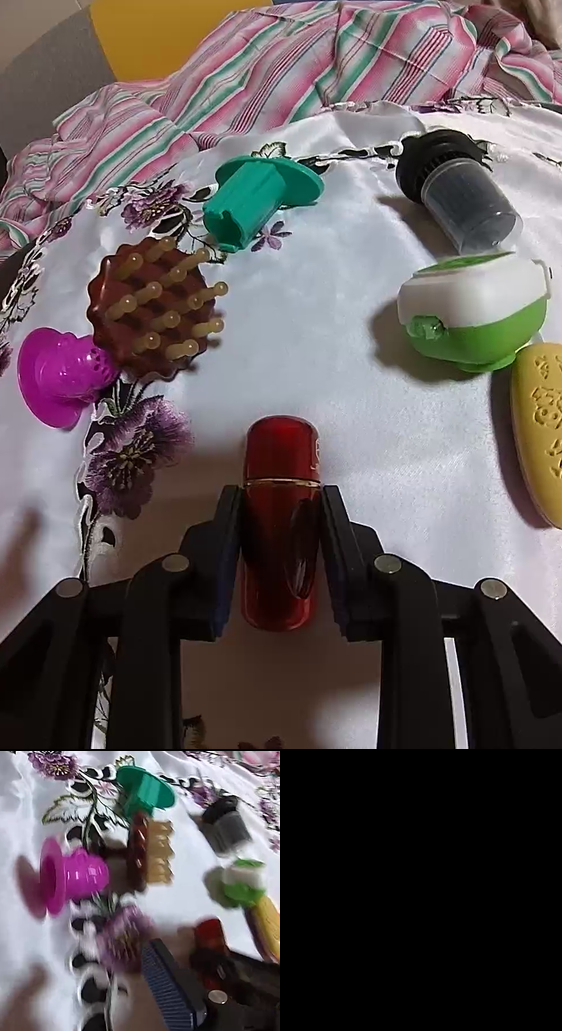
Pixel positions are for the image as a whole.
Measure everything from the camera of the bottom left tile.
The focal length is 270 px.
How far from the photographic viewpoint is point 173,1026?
0.286ft

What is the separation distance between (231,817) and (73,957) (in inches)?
9.89

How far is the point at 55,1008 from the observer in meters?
0.159

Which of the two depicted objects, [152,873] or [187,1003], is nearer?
[187,1003]

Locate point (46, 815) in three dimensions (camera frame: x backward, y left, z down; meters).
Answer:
(-0.234, 0.086, -0.070)

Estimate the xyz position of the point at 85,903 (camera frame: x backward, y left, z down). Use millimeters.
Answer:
(-204, 42, 10)

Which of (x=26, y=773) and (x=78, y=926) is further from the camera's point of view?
(x=26, y=773)

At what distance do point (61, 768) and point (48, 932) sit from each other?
19.6cm

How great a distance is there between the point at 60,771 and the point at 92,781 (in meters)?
0.039

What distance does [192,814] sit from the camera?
349 millimetres

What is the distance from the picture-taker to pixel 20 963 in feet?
0.528

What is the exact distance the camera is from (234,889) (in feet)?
0.879

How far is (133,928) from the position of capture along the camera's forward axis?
211mm

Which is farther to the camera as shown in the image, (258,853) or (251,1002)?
(258,853)

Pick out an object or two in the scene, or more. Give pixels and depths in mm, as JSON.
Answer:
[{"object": "brown scalp brush", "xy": [144, 850], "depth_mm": 195}]

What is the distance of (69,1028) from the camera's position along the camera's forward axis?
0.157 metres

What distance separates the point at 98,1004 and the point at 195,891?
0.149 metres

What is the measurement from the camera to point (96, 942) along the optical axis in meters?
0.192
